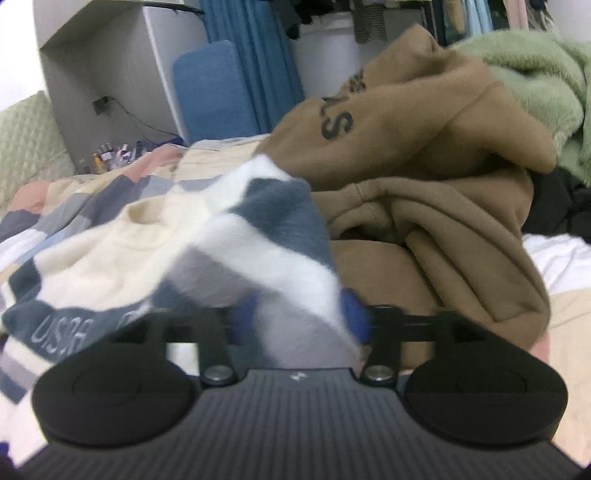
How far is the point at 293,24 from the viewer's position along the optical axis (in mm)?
938

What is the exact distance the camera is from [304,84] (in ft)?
6.290

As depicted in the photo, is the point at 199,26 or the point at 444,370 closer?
the point at 444,370

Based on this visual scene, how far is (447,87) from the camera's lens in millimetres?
211

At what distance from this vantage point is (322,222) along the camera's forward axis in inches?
7.58

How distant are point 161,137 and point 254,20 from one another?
110.6cm

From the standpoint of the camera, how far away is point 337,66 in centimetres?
179.3

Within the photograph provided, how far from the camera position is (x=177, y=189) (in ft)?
1.246

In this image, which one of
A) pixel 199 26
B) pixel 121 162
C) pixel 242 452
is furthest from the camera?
pixel 199 26

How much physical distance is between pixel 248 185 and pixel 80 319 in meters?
0.271

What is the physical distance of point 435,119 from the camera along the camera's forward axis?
214 mm

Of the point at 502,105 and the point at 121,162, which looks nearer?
the point at 502,105

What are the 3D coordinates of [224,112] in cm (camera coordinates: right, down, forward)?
(-37.9, -59.1, 123.0)

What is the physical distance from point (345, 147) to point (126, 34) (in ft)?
5.016

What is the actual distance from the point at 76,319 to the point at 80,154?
128.2cm

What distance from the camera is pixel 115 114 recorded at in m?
1.223

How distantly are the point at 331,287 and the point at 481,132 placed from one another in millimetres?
197

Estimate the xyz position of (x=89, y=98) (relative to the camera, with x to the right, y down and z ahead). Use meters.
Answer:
(-1.198, -0.758, 1.069)

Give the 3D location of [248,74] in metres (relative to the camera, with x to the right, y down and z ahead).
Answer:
(-0.389, -1.163, 1.766)

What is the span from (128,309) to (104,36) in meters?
1.642

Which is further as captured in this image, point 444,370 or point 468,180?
point 468,180

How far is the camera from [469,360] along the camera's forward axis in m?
0.054

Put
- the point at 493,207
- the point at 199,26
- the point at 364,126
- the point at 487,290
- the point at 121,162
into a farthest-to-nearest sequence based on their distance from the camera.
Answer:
1. the point at 199,26
2. the point at 121,162
3. the point at 364,126
4. the point at 493,207
5. the point at 487,290
